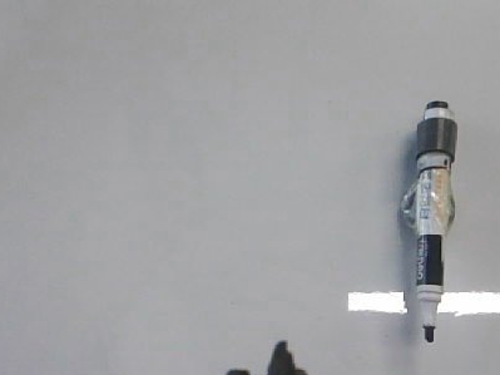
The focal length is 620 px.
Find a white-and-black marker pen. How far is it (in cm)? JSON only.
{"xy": [427, 206], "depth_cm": 34.5}
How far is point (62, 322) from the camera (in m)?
0.372
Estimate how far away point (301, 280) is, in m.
0.369
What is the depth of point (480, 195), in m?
0.372
